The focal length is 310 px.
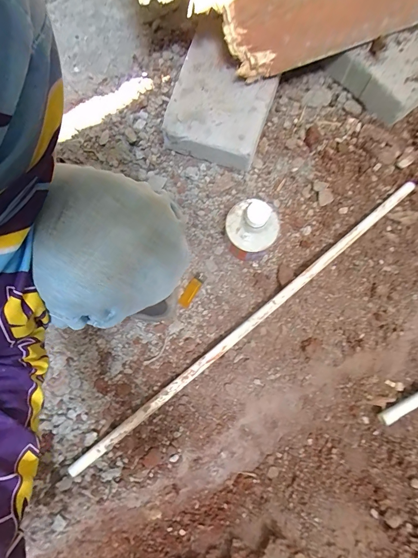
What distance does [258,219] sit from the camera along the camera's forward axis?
0.56 meters

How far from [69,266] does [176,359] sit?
419 millimetres

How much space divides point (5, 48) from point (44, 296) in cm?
15.6

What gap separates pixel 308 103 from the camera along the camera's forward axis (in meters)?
0.70

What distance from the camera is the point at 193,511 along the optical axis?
2.093 ft

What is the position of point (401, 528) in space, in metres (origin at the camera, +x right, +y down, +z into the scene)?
(0.330, 0.427, 0.528)

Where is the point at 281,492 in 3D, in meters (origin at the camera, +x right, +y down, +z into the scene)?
(0.144, 0.425, 0.614)

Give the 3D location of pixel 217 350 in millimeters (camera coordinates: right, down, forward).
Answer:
(15, 130, 560)

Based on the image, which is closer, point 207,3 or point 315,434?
point 207,3

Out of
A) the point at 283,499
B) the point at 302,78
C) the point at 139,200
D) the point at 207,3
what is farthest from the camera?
the point at 302,78

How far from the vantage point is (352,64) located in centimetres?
61.9

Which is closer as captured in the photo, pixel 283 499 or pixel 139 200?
pixel 139 200

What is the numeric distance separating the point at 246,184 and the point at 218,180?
6.2cm

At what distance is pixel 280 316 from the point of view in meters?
0.60

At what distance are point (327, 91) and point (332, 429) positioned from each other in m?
0.74

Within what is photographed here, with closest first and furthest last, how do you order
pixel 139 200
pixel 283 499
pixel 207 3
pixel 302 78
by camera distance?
pixel 139 200 → pixel 207 3 → pixel 283 499 → pixel 302 78

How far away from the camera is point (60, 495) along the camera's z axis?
1.768 ft

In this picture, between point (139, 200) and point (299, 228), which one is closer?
point (139, 200)

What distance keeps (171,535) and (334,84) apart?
102.1cm

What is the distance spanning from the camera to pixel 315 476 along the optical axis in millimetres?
619

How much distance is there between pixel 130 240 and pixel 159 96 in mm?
593

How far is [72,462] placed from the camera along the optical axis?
1.769ft

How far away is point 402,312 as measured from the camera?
0.60 m
